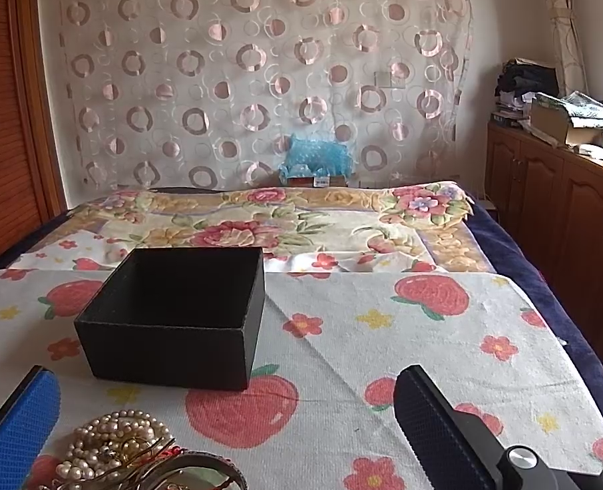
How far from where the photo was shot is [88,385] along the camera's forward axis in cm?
27.7

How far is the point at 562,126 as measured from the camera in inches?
54.90

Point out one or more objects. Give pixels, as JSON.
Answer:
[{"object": "open black box", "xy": [178, 317]}, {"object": "pearl strand", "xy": [117, 437]}]

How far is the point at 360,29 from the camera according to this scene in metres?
1.897

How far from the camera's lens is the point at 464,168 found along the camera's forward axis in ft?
7.114

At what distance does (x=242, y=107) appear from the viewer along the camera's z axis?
206.5 centimetres

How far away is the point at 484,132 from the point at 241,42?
1400mm

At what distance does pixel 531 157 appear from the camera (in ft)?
5.497

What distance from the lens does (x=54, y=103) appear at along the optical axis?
1.983 m

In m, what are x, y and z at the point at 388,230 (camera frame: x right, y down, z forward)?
(0.272, -0.047, 1.263)

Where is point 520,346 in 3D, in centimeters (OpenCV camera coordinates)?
(19.6, 8.5, 31.8)

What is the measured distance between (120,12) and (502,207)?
2.291 meters

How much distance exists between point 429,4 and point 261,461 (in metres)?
2.223

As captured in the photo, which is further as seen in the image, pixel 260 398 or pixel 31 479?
pixel 260 398

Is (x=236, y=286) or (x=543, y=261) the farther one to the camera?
(x=543, y=261)

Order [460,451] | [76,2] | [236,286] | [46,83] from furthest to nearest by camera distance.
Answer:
1. [46,83]
2. [76,2]
3. [236,286]
4. [460,451]

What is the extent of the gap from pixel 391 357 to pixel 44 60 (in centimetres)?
248.2

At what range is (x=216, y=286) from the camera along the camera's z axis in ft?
1.240
